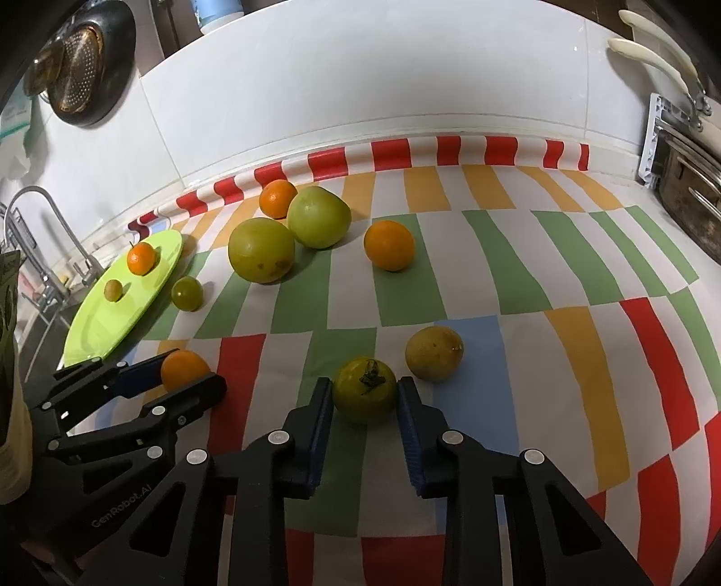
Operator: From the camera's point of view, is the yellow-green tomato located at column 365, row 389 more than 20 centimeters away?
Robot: nope
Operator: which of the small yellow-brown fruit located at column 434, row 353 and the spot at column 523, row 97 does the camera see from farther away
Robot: The more distant is the spot at column 523, row 97.
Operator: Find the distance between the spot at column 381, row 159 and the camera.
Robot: 28.7 centimeters.
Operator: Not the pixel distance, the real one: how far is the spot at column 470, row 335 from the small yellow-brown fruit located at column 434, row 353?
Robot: It comes to 3.8 centimeters.
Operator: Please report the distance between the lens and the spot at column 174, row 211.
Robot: It's roughly 32.8 centimeters from the lens.
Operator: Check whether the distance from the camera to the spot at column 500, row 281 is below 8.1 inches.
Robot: yep
